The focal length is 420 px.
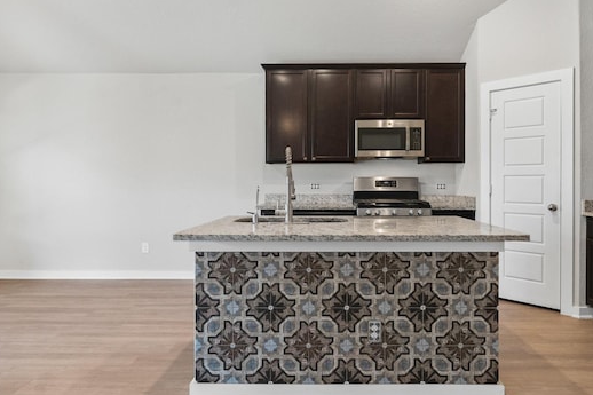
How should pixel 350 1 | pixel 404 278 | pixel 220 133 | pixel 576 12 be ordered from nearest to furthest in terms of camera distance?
pixel 404 278, pixel 576 12, pixel 350 1, pixel 220 133

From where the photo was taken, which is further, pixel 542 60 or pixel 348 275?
pixel 542 60

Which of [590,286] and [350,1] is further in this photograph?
[350,1]

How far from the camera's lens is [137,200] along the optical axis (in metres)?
5.20

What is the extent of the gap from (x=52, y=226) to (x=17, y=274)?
0.71 meters

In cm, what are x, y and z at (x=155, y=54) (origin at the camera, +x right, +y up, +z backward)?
(-160, 163, -479)

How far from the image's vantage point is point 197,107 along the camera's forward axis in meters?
5.10

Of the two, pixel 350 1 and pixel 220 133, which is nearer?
pixel 350 1

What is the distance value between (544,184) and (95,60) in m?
4.97

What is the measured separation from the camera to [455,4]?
3.95 metres

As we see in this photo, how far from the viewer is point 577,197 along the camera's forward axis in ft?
11.2

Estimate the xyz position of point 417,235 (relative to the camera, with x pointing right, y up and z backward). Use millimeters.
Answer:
(599, -187, -2030)

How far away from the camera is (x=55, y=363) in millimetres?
2790

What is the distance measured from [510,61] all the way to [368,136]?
62.3 inches

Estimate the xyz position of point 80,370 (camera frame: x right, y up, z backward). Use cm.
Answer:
(-132, -106, -268)

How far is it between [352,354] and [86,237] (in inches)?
164

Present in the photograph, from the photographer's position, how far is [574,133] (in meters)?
3.40

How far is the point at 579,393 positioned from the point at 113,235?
4.85 metres

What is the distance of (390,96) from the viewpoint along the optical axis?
4576 mm

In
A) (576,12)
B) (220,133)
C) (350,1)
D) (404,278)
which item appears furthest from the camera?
(220,133)

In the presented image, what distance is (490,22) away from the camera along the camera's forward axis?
3.99m

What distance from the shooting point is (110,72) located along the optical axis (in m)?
5.13

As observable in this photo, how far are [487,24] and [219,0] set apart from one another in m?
2.67
